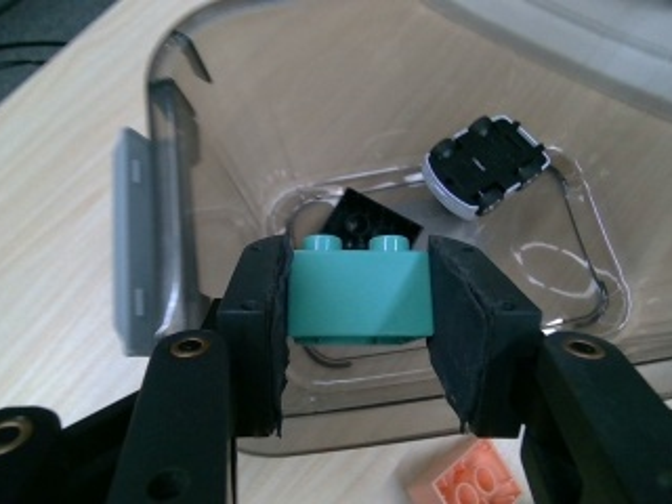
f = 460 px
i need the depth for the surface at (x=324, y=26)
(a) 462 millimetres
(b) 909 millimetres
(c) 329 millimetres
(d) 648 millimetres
c
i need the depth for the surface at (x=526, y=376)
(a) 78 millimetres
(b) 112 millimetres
a
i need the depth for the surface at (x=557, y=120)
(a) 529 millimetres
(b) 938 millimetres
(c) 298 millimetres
c
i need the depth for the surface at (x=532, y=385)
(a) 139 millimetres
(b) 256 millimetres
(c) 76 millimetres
c
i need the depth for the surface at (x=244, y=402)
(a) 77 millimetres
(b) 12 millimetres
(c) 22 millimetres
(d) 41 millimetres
a
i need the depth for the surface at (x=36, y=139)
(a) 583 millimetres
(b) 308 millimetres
b
